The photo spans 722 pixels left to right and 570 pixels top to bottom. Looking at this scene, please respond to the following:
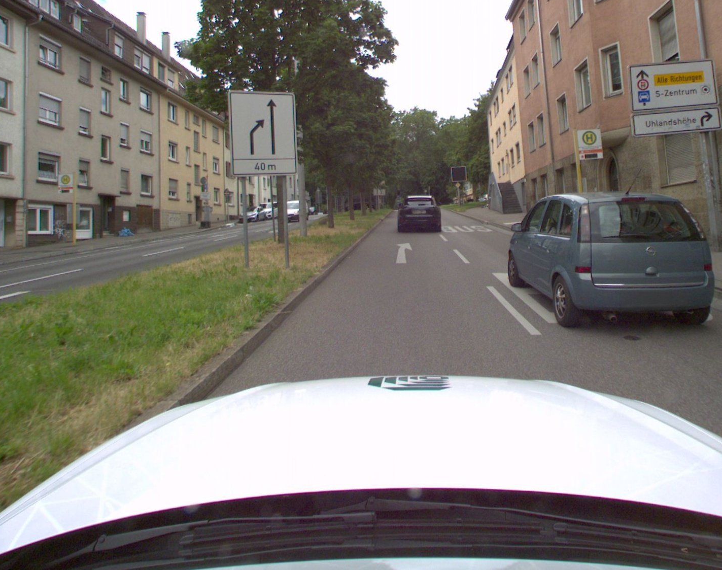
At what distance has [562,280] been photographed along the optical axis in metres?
5.61

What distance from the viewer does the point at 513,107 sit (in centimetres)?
3282

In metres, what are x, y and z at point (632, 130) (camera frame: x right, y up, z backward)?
(5.81, 3.20, -9.65)

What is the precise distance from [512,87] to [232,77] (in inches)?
993

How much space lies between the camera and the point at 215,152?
47.2 metres

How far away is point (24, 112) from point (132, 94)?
394 inches

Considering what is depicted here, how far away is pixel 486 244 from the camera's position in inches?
619

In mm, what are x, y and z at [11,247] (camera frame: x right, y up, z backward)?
(-15749, 1880, -23862)

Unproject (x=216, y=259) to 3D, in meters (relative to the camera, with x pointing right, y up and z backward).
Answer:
(-3.36, 0.66, -12.04)

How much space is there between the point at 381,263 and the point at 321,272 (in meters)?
2.25

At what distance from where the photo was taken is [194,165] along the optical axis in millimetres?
42524

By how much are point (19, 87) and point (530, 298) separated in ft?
87.0

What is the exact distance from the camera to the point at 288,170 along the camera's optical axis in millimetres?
9629

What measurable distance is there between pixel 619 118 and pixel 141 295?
13.7m

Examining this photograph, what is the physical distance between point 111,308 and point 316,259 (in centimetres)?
509

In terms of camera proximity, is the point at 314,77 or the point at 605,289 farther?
the point at 314,77

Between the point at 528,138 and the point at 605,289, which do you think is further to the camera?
the point at 528,138

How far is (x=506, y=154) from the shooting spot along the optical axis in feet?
124

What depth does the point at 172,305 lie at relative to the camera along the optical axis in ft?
21.4

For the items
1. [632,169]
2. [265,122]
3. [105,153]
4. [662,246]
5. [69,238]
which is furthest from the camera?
[105,153]

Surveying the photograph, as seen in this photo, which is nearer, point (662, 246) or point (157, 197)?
point (662, 246)

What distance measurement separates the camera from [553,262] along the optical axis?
5952mm

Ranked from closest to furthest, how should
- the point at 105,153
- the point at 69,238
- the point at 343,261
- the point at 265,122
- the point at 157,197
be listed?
the point at 265,122
the point at 343,261
the point at 69,238
the point at 105,153
the point at 157,197
